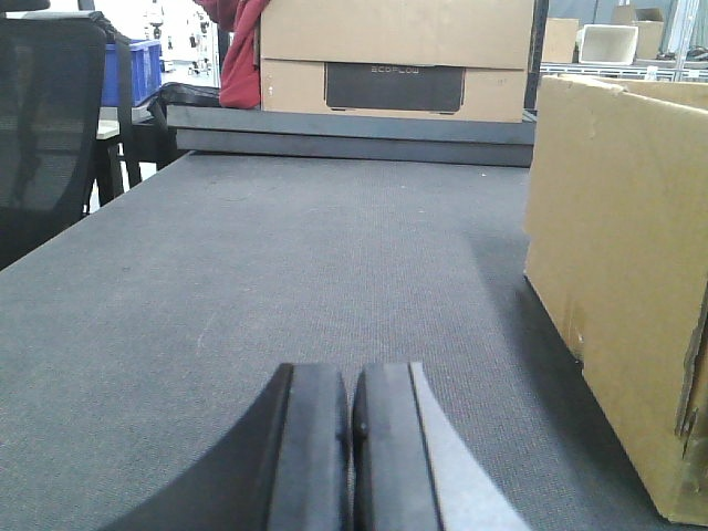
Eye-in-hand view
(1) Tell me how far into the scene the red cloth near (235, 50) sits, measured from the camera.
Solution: About 36.6 inches from the camera.
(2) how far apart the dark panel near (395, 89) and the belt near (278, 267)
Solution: Somewhere around 19.8 inches.
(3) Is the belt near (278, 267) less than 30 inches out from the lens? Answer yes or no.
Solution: yes
